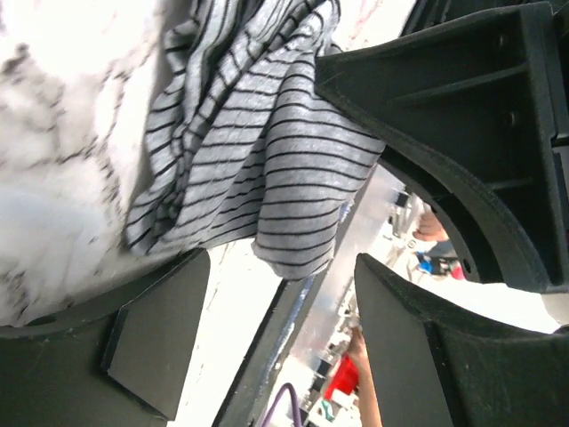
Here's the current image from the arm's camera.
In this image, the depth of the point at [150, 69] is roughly 9.3 centimeters.
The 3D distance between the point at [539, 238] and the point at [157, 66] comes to 13.2 centimeters.
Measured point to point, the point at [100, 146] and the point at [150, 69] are 2.5 centimeters apart.
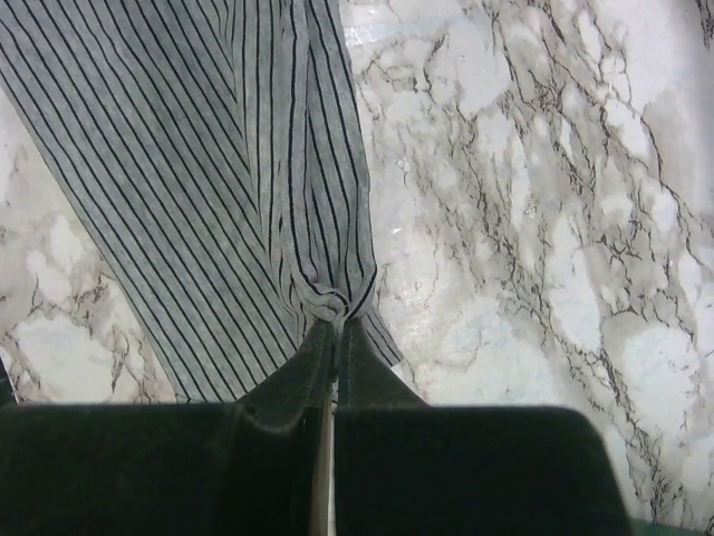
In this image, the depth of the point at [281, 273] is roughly 20.3 centimeters.
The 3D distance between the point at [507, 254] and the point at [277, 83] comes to 13.7 centimeters.
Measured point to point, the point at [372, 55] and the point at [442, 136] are 5.1 centimeters apart.
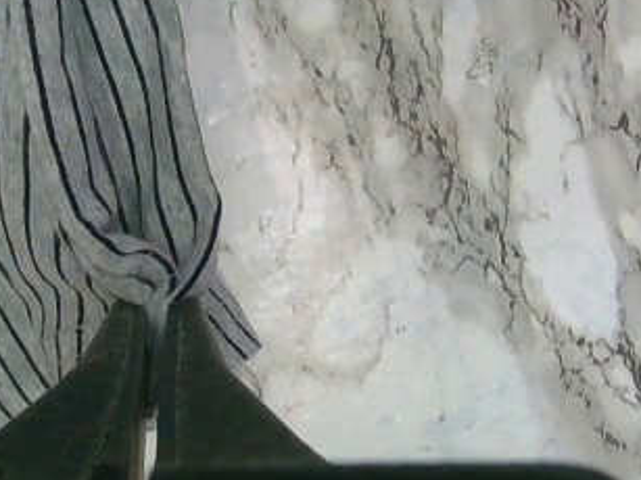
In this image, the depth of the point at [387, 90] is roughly 21.4 centimeters.
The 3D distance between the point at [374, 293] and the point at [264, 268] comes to 3.1 centimeters.
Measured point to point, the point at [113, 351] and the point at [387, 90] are 12.4 centimeters apart.
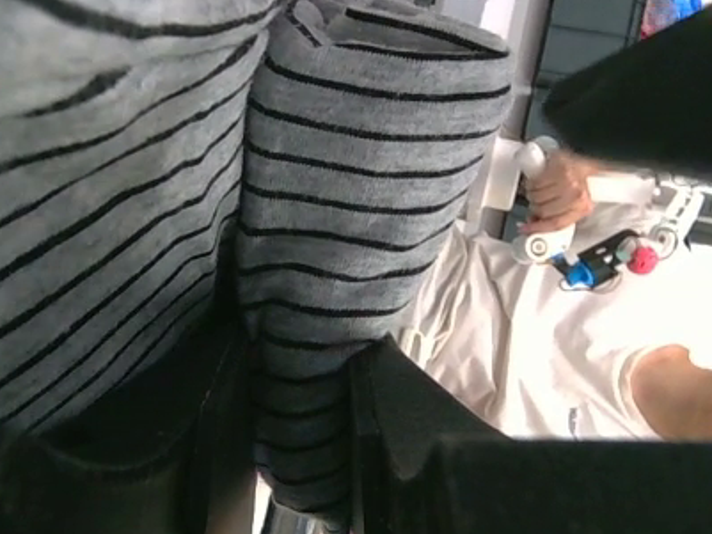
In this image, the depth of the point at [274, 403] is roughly 11.7 centimeters.
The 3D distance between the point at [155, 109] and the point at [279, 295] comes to 3.6 centimeters.
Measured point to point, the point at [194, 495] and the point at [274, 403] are 3.8 centimeters apart.
